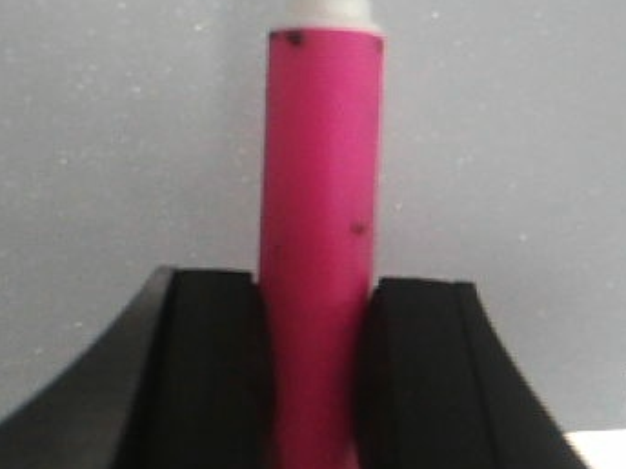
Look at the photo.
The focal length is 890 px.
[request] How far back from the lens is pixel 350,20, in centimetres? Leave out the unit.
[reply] 10.6
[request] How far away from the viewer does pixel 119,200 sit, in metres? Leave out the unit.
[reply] 0.144
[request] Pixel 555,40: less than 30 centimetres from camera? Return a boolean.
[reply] true
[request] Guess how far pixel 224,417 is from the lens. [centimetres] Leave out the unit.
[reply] 9.0
